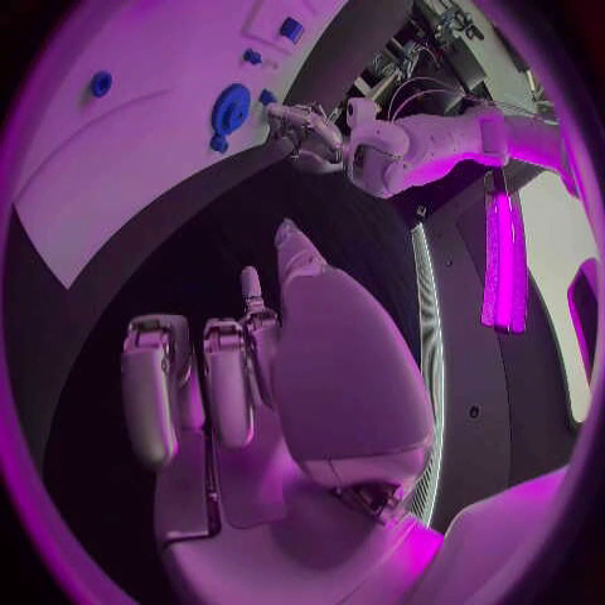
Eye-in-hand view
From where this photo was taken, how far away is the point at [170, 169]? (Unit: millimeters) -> around 150 mm
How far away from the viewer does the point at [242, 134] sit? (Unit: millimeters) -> around 227 mm
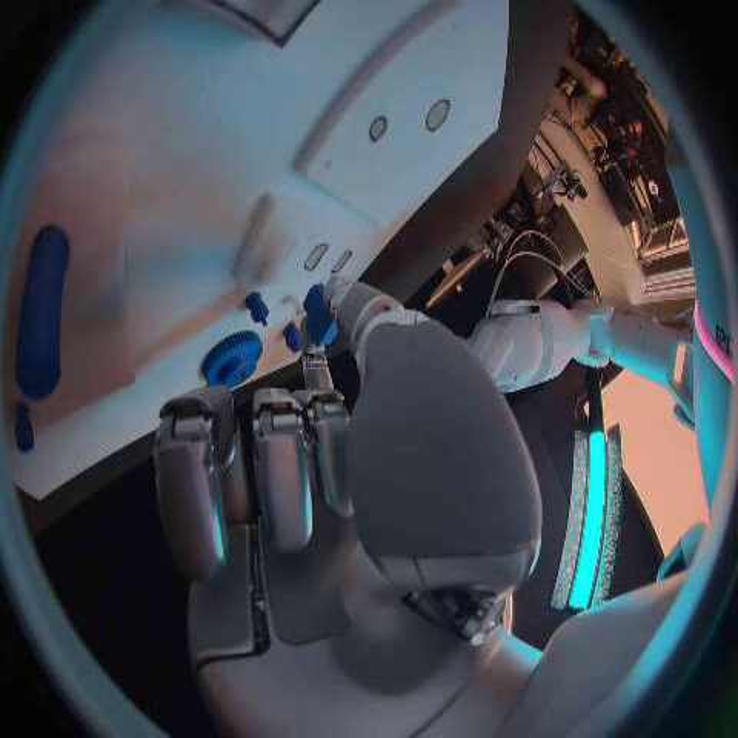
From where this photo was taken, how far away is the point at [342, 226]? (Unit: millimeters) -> around 144 mm
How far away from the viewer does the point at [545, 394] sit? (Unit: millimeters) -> around 2064 mm
